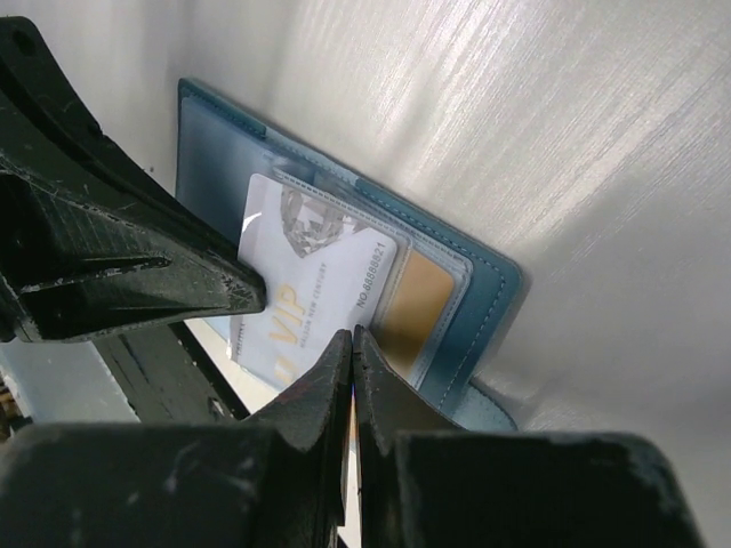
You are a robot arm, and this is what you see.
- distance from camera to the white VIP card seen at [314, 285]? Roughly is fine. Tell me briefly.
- Looks like 15 cm.
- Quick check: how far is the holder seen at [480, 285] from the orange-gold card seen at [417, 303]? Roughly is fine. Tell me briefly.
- About 2 cm, straight-line.
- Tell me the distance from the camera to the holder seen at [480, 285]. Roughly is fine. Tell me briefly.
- The camera is 12 cm from the holder seen at [480, 285].
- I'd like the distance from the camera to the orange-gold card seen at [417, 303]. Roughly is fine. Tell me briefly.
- 14 cm or so.
